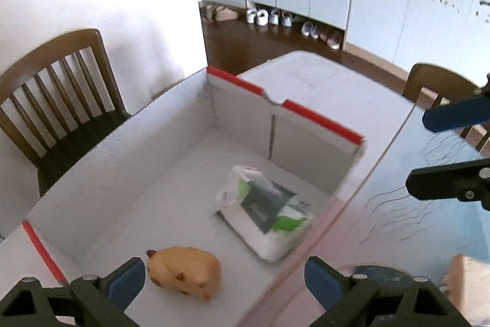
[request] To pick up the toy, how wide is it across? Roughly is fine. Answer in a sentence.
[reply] It measures about 4 cm.
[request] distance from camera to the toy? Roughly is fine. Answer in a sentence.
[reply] It's about 24 cm away.
